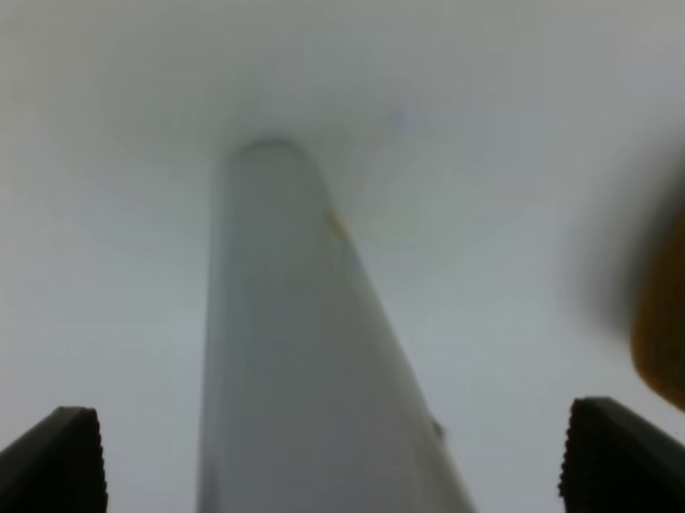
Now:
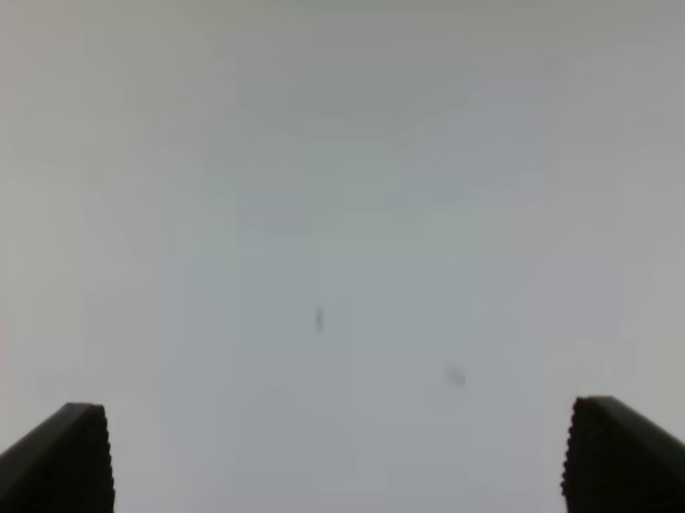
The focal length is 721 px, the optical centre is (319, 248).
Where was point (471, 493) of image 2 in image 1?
[46, 395]
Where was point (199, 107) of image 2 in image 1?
out of view
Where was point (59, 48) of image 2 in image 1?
out of view
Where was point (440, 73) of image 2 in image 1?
out of view
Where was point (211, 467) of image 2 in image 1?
out of view
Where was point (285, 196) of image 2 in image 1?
out of view
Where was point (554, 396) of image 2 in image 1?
[153, 233]
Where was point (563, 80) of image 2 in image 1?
out of view
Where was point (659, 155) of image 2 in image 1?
out of view
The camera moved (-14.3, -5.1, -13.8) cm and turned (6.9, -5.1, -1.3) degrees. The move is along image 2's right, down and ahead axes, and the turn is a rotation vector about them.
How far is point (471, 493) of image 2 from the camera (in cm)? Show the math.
In image 1: (46, 395)
Lens distortion: small
Corrected for the turn = (46, 395) rotated by (-6.9, 5.1, 1.3) degrees = (106, 477)
Parallax in x = 106 - 471 = -365 px
Pixels from centre = 106 - 319 = -213 px
Depth = (focal length * move right - pixels from centre * move ahead) / parallax = (721 * (-14.3) - (-213) * (-13.8)) / (-365) = (-10310.3 - 2939.4) / (-365) = -13249.7 / (-365) = 36.3 cm
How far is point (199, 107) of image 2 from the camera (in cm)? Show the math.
In image 1: out of view, so can't triangulate
Depth by eye ≈ 30.8 cm
